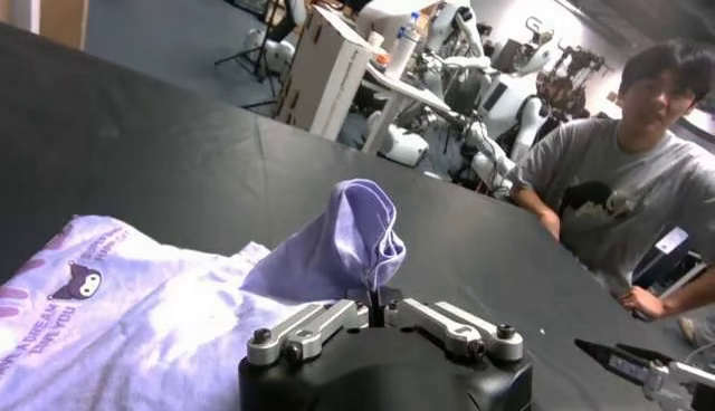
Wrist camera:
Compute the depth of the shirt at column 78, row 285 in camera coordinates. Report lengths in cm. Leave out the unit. 24
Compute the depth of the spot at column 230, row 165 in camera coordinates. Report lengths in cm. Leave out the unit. 45
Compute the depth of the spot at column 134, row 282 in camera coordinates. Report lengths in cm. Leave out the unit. 25
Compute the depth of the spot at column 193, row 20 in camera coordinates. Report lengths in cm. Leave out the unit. 387
